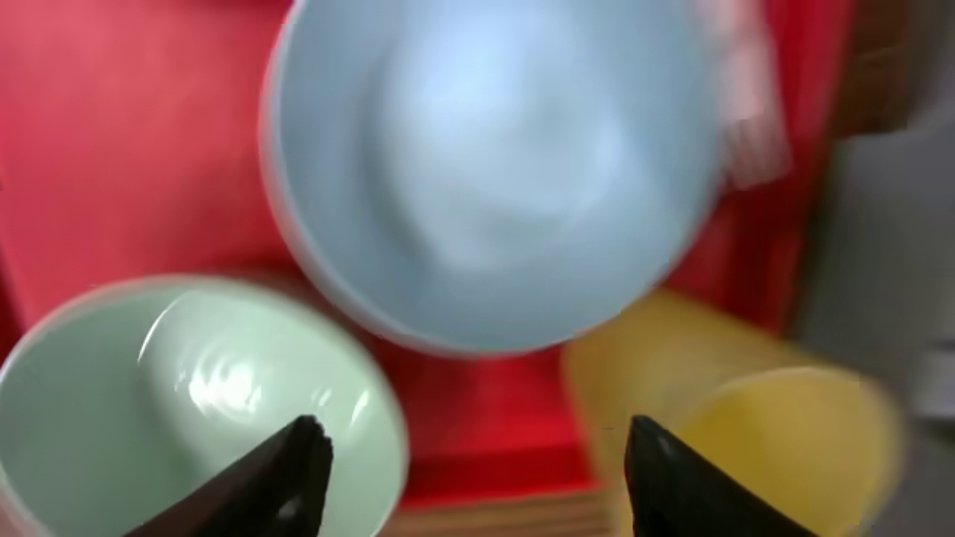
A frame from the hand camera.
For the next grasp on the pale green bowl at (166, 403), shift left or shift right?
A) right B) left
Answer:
B) left
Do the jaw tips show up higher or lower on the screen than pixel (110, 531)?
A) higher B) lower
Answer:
A) higher
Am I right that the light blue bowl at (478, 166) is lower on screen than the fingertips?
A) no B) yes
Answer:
A) no
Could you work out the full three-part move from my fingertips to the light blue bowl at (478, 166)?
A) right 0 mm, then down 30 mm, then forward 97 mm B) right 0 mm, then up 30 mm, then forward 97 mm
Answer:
B) right 0 mm, then up 30 mm, then forward 97 mm
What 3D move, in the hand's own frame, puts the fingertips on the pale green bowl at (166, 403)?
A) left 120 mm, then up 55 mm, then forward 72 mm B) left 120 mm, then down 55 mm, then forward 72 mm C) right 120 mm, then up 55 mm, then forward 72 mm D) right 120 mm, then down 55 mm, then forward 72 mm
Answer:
B) left 120 mm, then down 55 mm, then forward 72 mm
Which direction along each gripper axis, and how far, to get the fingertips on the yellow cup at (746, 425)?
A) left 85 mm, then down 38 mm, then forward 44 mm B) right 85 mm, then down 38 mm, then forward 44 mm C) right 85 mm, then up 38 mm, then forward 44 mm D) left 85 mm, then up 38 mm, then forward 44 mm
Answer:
B) right 85 mm, then down 38 mm, then forward 44 mm
